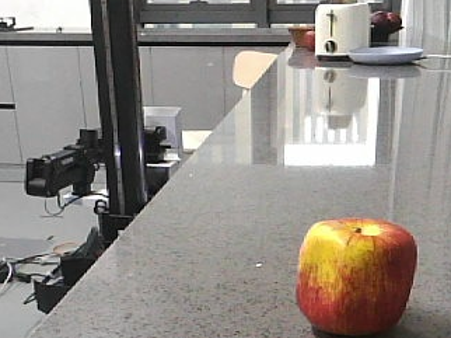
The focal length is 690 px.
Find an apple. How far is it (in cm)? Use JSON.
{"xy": [355, 278], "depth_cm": 38.6}
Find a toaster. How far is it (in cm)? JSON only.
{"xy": [343, 28], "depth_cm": 221.9}
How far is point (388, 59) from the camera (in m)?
2.071
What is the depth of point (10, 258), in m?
3.050
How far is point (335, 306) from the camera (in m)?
0.394
